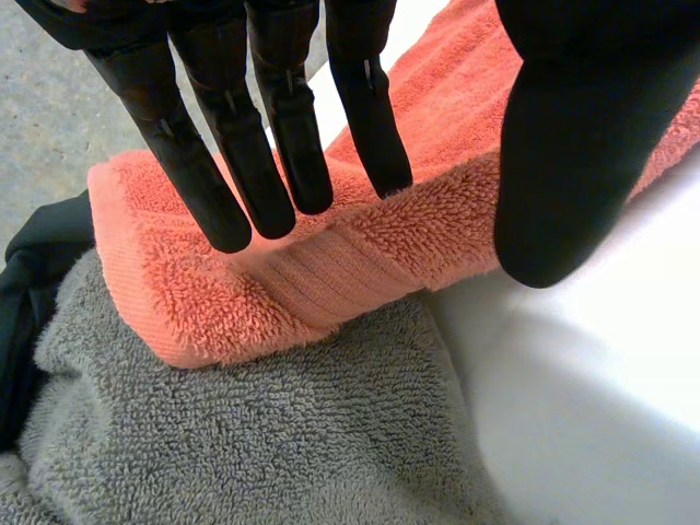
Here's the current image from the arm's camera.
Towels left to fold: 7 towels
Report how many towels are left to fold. There are 7 towels left to fold.
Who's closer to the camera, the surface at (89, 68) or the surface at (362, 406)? surface at (362, 406)
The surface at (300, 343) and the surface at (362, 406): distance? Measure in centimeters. 3.0
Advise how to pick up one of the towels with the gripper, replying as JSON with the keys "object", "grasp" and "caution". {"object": "towel", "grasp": "pinch a thick fold between the thumb and fingers", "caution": "lift slowly so it doesn't drag other fabric along"}
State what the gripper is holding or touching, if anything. The black fingers are over the coral-coloured towel and seem to be at or near its surface, but they aren't clearly gripping it.
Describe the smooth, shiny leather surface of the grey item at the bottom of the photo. The grey item isn't smooth leather; it has a looped, fluffy towel texture.
